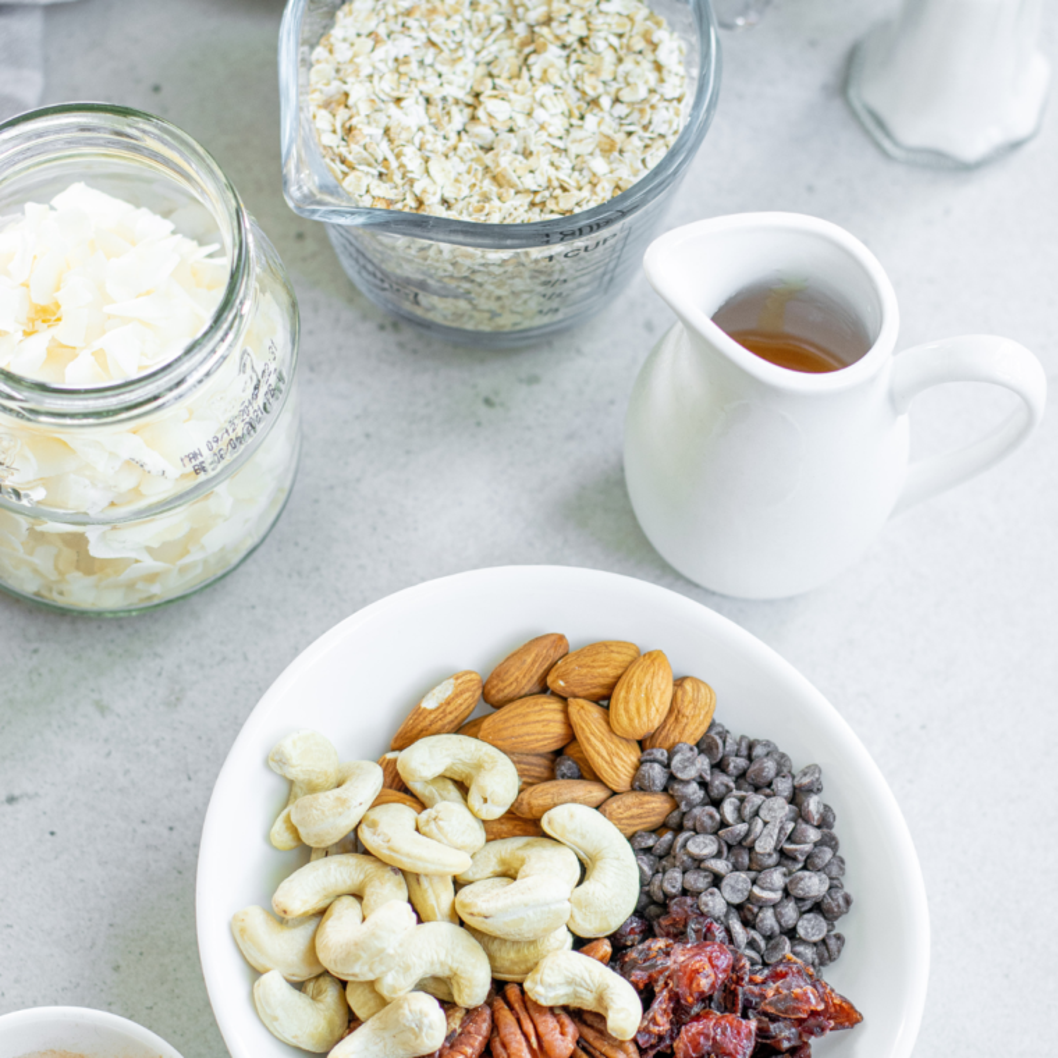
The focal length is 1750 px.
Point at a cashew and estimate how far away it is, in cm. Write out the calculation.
Position in the image: (338, 884)
Opposite edges: (272, 898), (401, 877)
Apparent size = √((401 - 272)² + (898 - 877)²) = 131 px
Actual size ≈ 2.9 cm
Depth = focal length · actual size / apparent size = 1750 · 2.9 / 131 = 38.7 cm
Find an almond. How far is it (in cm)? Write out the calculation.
Position in the image: (560, 796)
Opposite edges: (511, 806), (609, 788)
Apparent size = √((609 - 511)² + (806 - 788)²) = 100 px
Actual size ≈ 2.3 cm
Depth = focal length · actual size / apparent size = 1750 · 2.3 / 100 = 40.2 cm
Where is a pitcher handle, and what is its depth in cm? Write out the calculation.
Position in the image: (968, 369)
Opposite edges: (895, 512), (1004, 338)
Apparent size = √((1004 - 895)² + (512 - 338)²) = 205 px
Actual size ≈ 4.5 cm
Depth = focal length · actual size / apparent size = 1750 · 4.5 / 205 = 38.4 cm
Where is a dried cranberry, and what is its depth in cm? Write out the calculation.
Position in the image: (699, 970)
Opposite edges: (680, 1001), (723, 944)
Apparent size = √((723 - 680)² + (1001 - 944)²) = 71 px
Actual size ≈ 1.6 cm
Depth = focal length · actual size / apparent size = 1750 · 1.6 / 71 = 39.4 cm
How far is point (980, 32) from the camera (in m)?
0.472
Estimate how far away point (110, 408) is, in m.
0.371
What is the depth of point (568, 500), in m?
0.475
